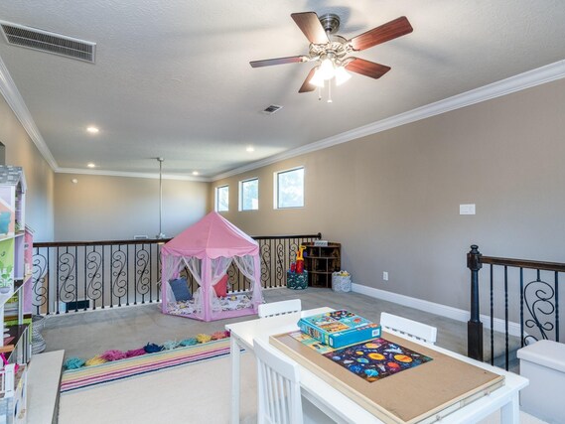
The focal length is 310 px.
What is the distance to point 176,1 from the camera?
6.72 ft

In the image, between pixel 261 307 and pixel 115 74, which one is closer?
pixel 261 307

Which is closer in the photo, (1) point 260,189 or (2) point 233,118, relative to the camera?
(2) point 233,118

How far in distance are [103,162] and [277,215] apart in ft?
14.8

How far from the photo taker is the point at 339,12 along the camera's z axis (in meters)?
2.22

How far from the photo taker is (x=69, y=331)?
3380mm

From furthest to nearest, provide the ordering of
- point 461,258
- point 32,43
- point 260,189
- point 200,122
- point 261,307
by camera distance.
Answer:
point 260,189 > point 200,122 > point 461,258 > point 32,43 > point 261,307

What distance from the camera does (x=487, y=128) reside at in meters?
3.65

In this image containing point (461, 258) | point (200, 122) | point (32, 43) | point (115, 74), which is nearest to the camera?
point (32, 43)

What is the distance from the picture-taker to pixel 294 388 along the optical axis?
3.58 feet

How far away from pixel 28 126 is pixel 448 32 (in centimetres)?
530

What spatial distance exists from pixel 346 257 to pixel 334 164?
1690 millimetres

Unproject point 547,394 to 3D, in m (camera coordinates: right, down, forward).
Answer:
(1.73, 1.20, 2.11)

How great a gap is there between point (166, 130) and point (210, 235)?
2123 mm

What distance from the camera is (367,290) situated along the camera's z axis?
5050 mm

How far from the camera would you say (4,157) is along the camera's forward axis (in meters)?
3.27

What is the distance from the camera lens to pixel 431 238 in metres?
4.19

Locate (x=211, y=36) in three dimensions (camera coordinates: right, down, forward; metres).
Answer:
(-0.57, -1.40, 2.45)

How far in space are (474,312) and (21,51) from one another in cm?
449

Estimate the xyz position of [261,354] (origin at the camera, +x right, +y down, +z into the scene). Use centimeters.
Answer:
(-9, 58, 125)

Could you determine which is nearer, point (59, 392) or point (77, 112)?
point (59, 392)

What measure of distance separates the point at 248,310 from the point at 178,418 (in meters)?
2.17

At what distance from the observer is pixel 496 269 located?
360cm
